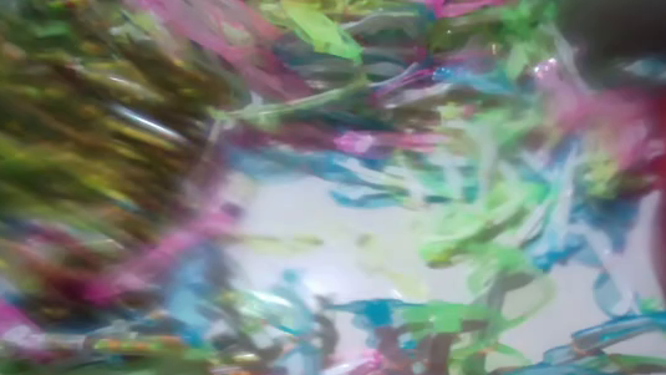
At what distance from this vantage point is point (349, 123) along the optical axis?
1.350 ft

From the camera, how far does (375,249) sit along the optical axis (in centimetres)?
32.3

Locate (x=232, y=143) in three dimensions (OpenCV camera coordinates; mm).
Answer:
(-86, -45, 418)

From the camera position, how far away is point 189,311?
0.844ft

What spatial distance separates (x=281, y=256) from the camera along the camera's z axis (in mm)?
339

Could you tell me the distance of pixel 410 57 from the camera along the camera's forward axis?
1.284 feet

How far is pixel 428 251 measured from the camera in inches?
12.11

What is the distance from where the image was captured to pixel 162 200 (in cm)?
37.7

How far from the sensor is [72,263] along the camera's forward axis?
28.1 centimetres

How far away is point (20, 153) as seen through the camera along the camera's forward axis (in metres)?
0.312
